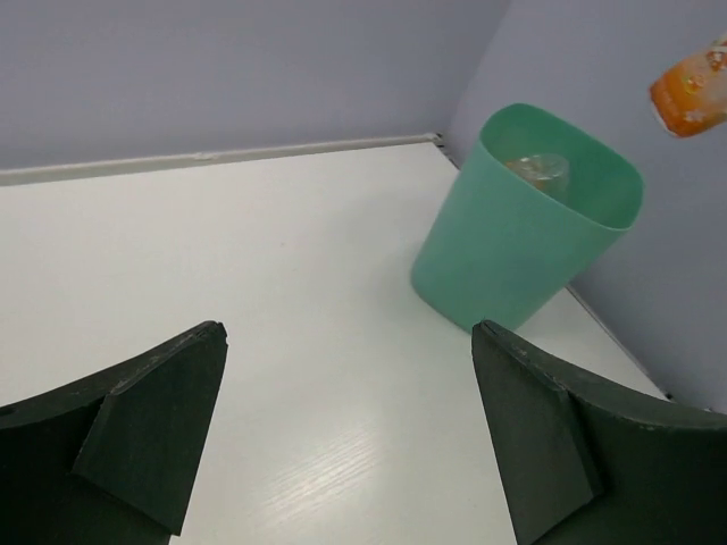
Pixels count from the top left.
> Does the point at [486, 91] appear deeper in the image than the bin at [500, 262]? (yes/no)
yes
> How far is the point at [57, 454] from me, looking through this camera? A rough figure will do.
0.07 meters
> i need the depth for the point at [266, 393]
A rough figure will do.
0.51 meters
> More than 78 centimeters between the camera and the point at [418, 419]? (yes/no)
no
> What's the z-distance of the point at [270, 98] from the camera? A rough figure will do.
0.72 meters
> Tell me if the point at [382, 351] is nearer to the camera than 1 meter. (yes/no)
yes
